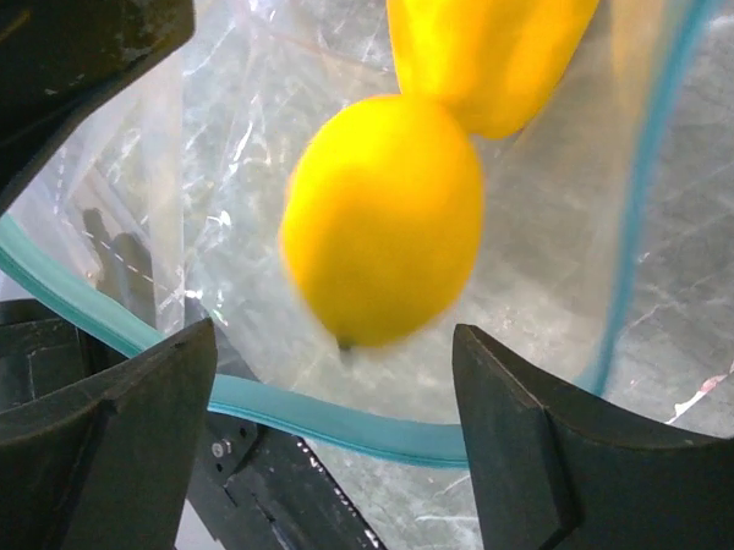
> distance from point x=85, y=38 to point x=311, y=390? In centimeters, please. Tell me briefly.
Measured point to point, point x=85, y=38 and point x=311, y=390 are 26.3 centimeters apart.
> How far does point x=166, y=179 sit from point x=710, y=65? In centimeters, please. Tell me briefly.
Point x=710, y=65 and point x=166, y=179 sit about 33.2 centimeters from each other.
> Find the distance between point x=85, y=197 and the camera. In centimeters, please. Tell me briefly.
The z-distance from the camera to point x=85, y=197 is 44.5 centimeters.
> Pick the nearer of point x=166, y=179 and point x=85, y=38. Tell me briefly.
Of point x=85, y=38 and point x=166, y=179, the one nearer the lens is point x=85, y=38.
